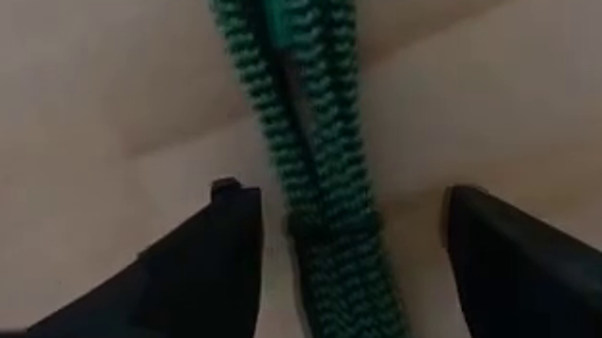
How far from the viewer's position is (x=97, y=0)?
93 mm

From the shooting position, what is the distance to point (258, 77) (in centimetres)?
8.7

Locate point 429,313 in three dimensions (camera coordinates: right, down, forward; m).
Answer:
(0.020, 0.023, 0.101)

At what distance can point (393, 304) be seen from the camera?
3.79 inches

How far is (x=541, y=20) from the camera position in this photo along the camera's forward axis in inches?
3.42

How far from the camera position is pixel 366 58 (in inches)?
3.56

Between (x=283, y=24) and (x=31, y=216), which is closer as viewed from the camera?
(x=283, y=24)

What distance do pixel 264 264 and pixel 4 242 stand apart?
0.144ft

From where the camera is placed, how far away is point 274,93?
0.09 m

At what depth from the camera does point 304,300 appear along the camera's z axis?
0.10 m

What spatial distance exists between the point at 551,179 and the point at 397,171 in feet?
0.08

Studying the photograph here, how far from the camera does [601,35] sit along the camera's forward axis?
0.09 meters

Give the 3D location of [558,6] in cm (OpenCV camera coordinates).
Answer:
(3.7, -2.3, 8.6)

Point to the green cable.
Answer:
[289,45]

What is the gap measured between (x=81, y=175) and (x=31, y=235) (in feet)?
0.05

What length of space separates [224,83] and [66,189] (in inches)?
1.26

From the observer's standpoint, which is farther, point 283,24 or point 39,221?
point 39,221
